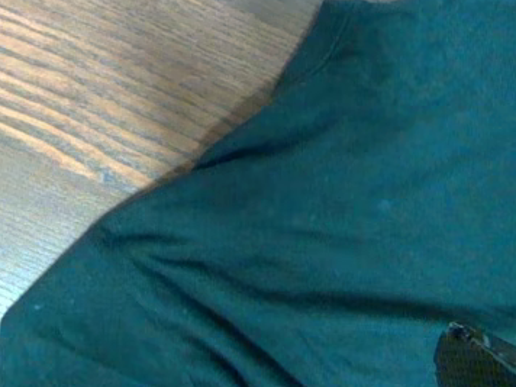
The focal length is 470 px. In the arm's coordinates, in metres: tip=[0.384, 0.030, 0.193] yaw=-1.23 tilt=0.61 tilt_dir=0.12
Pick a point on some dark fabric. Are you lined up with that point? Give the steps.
Dark fabric: at (409, 205)
Spot straight below the gripper: (165, 279)
Offset right in the image ≈ 0.164 m
Offset up in the image ≈ 0.050 m
Image right, in the arm's axes = (cos(yaw), sin(yaw)) = (cos(-1.23), sin(-1.23)) = (0.334, -0.942)
Image up, in the arm's axes = (-sin(yaw), cos(yaw)) = (0.942, 0.334)
Move = offset right × image right + offset up × image up = 0.164 × (0.334, -0.942) + 0.050 × (0.942, 0.334) = (0.102, -0.138) m
Target = tip + move = (0.384, 0.030) + (0.102, -0.138) = (0.486, -0.108) m
Length of the move = √(0.102² + (-0.138)²) = 0.172 m
Lined up (within 0.02 m)? 0.172 ≥ 0.02, so no
